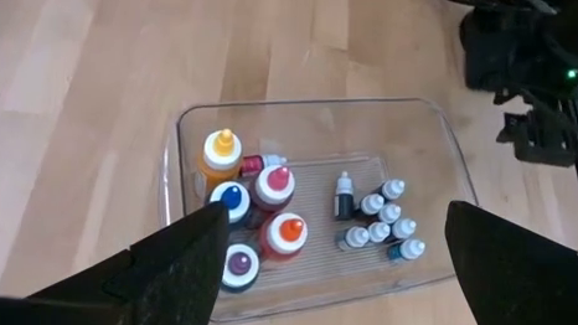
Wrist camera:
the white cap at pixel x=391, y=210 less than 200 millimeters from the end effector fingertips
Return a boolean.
False
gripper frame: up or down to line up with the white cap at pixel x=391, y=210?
Down
